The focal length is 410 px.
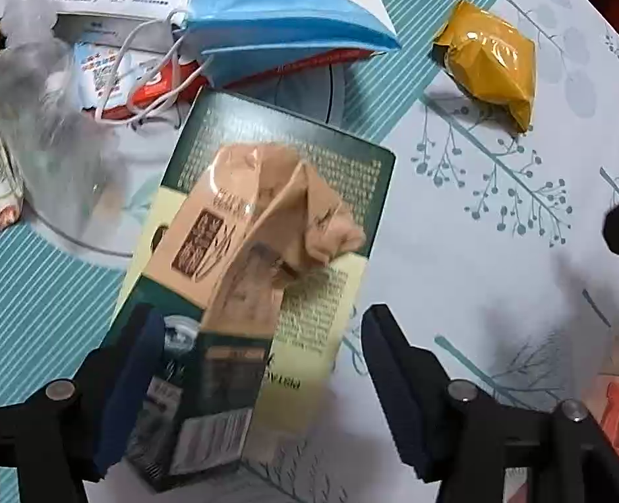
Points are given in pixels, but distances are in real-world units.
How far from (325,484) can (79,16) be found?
10.54 inches

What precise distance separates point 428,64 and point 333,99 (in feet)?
0.219

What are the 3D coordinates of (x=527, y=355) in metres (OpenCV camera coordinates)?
(0.128, 0.063, 0.208)

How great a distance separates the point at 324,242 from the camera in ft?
0.423

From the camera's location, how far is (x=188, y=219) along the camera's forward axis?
0.118m

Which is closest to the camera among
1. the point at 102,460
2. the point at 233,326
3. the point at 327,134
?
the point at 102,460

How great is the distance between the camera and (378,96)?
20.6 centimetres

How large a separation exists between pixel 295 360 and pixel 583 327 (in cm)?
19.4

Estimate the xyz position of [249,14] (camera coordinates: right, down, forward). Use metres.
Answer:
(-0.022, -0.093, 0.139)

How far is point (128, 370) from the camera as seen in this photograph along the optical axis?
0.273ft

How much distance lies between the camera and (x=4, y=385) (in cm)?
16.2

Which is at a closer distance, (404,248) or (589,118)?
(404,248)

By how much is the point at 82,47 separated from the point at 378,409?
0.243 meters

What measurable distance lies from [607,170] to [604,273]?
7.4 cm

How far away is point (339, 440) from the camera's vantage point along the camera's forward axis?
0.618 feet

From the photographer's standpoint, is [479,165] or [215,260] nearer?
[215,260]

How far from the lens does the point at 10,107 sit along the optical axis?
132mm

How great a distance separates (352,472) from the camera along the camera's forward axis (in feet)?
0.617

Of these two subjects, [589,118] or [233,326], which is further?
[589,118]

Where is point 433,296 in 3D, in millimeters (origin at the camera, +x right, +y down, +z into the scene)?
(64, 24, 201)

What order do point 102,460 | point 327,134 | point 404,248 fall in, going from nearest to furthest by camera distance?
point 102,460 → point 327,134 → point 404,248

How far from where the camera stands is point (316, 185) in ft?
0.422

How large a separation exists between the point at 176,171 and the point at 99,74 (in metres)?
0.078
